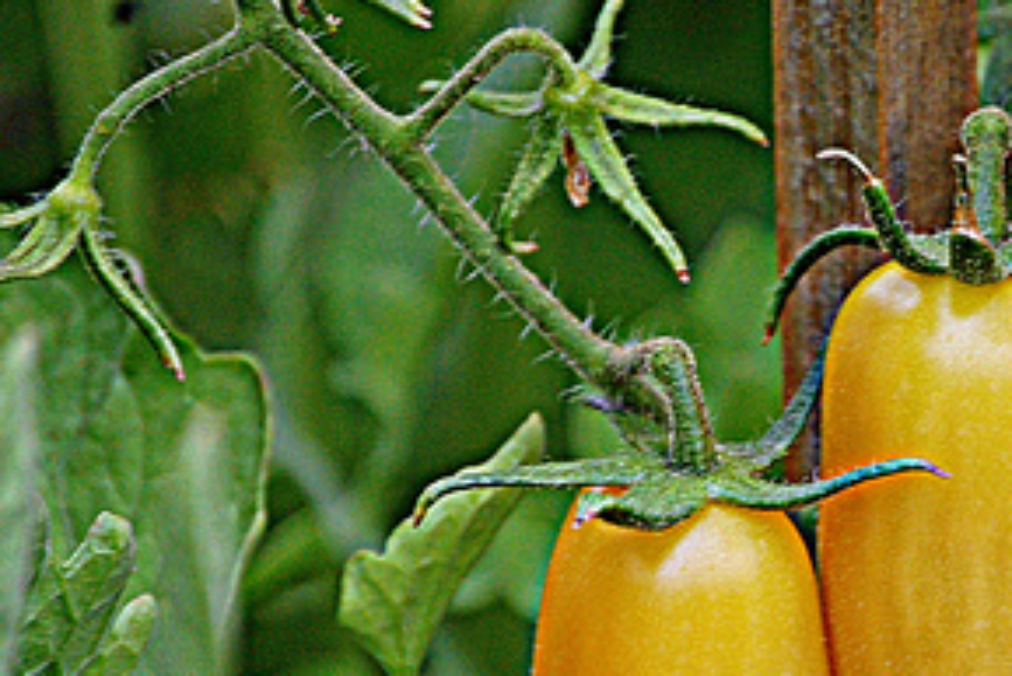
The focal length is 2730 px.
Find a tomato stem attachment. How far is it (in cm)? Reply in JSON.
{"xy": [992, 204], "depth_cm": 32.2}
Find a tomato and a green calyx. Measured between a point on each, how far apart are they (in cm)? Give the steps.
Tomato: at (989, 614), depth ≈ 31.7 cm
Green calyx: at (681, 457), depth ≈ 32.0 cm
Difference across the image ≈ 4.0 cm
Depth difference = 32.0 - 31.7 = 0.3 cm
Straight-line distance = sqrt(difference across the image^2 + depth difference^2) = sqrt(4.0^2 + 0.3^2) = 4.0 cm
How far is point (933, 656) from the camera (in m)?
0.318
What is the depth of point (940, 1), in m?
0.347
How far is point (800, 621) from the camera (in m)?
0.318
